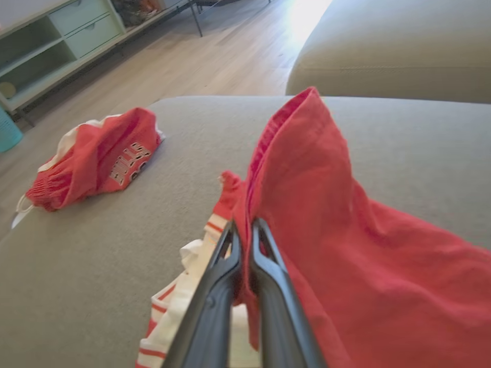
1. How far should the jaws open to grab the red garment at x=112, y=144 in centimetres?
9.3
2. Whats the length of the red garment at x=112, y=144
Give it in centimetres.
16.6
